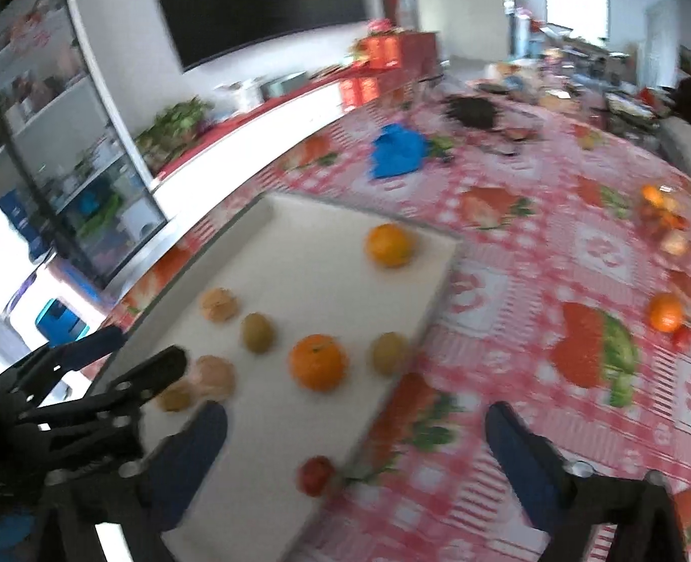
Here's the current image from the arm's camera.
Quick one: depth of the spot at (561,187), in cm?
Around 30.4 centimetres
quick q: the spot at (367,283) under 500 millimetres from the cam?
Yes
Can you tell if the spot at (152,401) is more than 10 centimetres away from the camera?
Yes
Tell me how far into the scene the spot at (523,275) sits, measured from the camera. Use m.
Around 0.228 metres
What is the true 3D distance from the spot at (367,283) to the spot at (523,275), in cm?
Around 13.1 centimetres
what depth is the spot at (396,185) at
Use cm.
Around 34.2 centimetres
